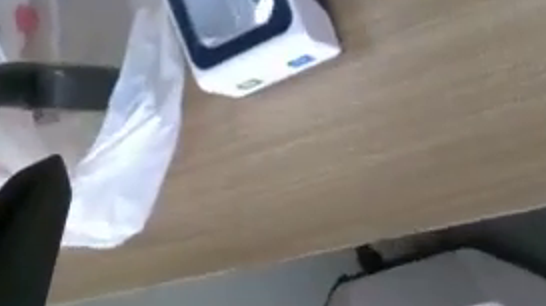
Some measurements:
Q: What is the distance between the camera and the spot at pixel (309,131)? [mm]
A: 467
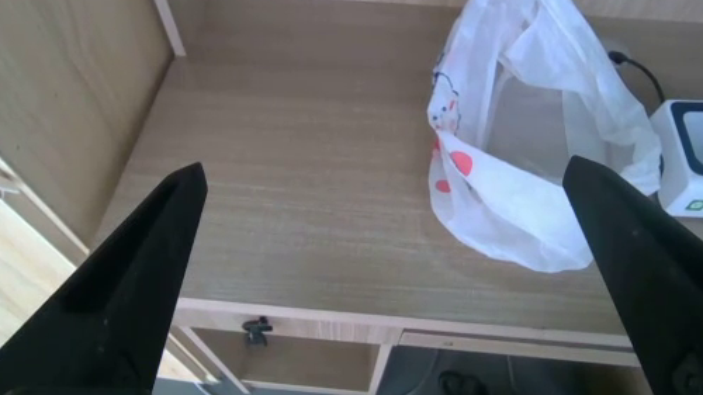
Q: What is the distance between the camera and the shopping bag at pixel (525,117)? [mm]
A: 543
